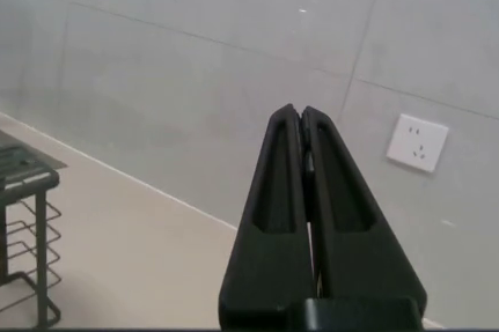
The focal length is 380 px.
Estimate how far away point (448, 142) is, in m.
0.656
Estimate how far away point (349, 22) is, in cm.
69.1
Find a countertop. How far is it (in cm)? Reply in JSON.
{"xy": [137, 256], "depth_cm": 59.8}
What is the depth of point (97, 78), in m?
1.000
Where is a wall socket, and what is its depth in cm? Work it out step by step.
Location: (418, 142)
Endpoints: (391, 134), (441, 151)
Size in pixels = sqrt((441 - 391)^2 + (151 - 134)^2) = 53 px
Physical size: about 9.1 cm
Distance = focal length * physical size / size in pixels = 380 * 9.1 / 53 = 65.2 cm
